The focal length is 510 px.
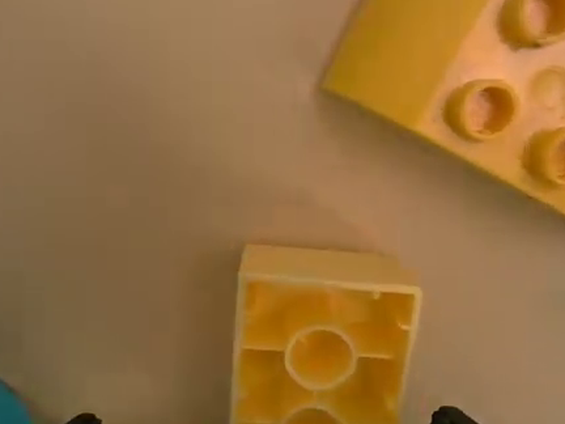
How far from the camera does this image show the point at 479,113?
86mm

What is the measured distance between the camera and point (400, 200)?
111 mm

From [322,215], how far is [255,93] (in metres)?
0.03

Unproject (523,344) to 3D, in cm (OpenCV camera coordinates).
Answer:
(5.6, 3.1, 11.8)

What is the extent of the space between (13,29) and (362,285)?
8.5cm

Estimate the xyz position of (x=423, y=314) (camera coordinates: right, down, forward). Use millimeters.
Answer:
(32, 24, 116)

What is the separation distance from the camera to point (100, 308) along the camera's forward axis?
11.6cm

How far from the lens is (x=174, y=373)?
0.12 meters

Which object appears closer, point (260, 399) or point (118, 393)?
point (260, 399)

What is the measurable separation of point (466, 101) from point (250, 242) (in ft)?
0.17

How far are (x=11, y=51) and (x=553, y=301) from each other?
0.13m

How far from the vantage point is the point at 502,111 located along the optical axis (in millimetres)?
84

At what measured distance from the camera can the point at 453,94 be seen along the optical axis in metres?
0.09

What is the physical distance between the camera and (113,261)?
11.4 cm

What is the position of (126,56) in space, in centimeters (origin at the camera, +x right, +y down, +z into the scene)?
(-3.2, -3.1, 10.4)

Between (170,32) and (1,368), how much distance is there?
0.09m

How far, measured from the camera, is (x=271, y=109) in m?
0.11

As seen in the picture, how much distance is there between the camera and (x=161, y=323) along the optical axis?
0.384 feet

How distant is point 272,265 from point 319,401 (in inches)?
1.10
